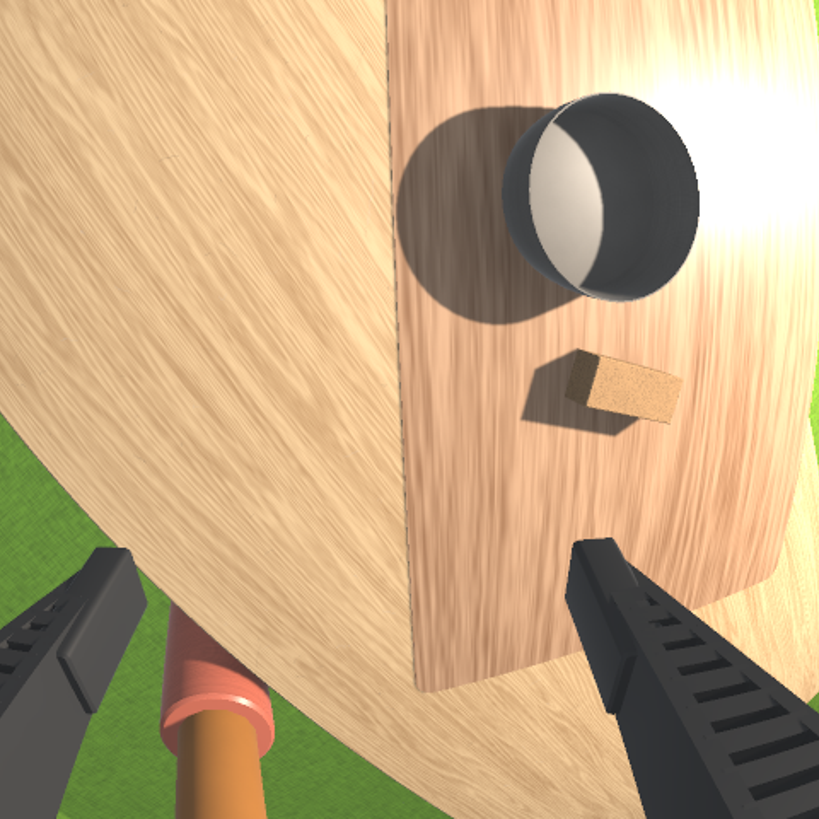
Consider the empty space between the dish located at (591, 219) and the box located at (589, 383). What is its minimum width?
Around 0.038 m
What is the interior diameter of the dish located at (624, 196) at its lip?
Around 0.129 m
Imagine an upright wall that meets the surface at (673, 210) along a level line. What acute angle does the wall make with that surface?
Around 6 deg
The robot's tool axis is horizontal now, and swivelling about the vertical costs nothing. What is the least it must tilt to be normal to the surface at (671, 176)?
Around 6 deg
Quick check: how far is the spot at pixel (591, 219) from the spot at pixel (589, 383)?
Around 0.111 m
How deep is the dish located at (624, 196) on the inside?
Around 0.044 m
